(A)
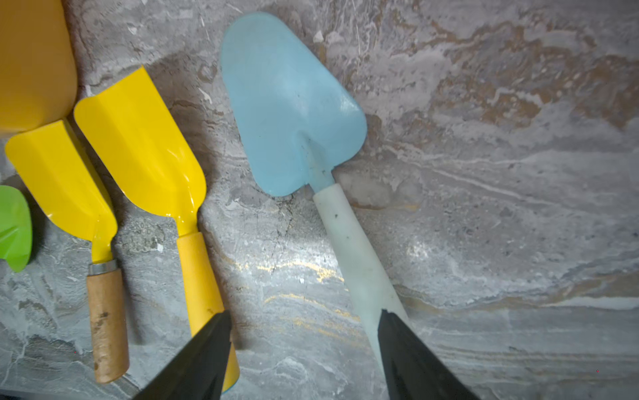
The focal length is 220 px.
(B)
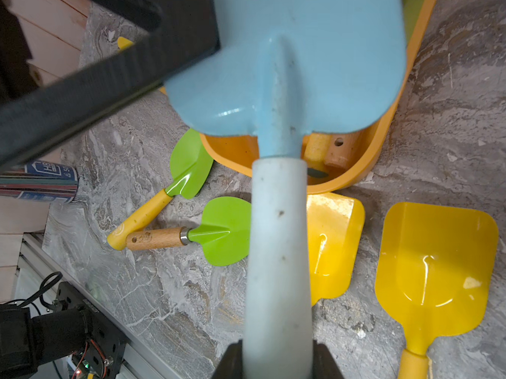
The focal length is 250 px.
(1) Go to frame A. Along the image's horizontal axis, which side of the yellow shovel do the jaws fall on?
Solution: right
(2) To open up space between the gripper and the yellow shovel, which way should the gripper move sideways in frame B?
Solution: left
